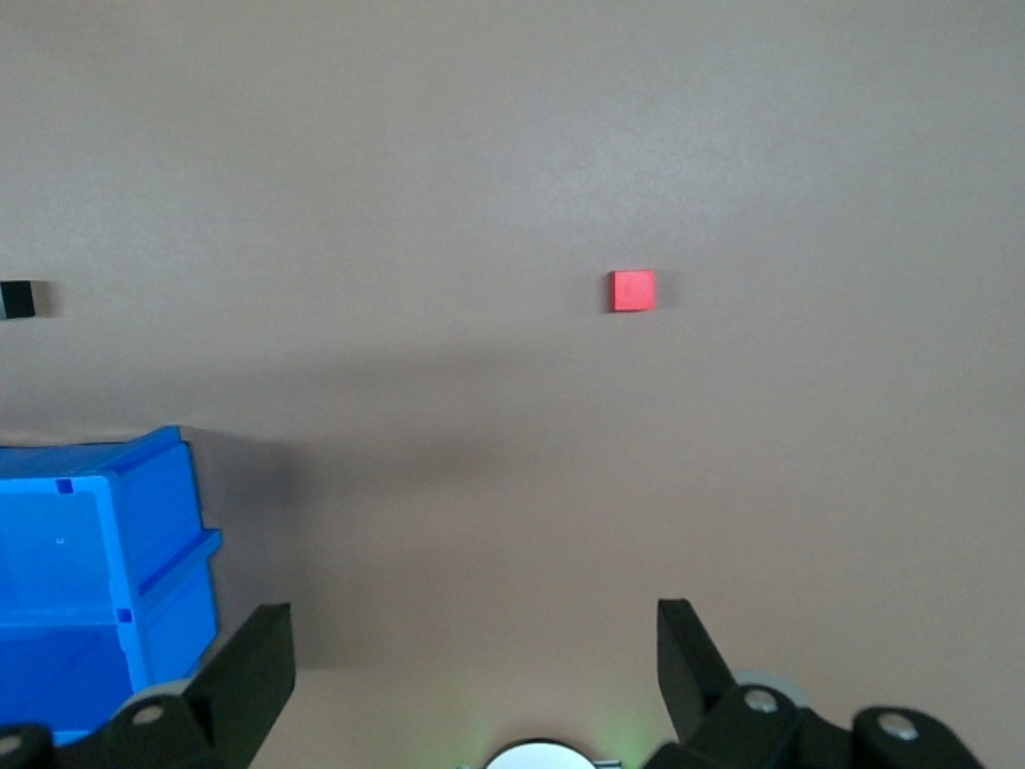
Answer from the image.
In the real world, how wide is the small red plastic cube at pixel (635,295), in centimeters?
4.0 centimeters
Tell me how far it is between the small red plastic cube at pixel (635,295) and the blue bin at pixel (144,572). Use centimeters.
50.1 centimeters
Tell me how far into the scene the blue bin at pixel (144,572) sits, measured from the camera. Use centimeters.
54.5 centimeters
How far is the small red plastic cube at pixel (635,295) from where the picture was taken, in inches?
21.9 inches
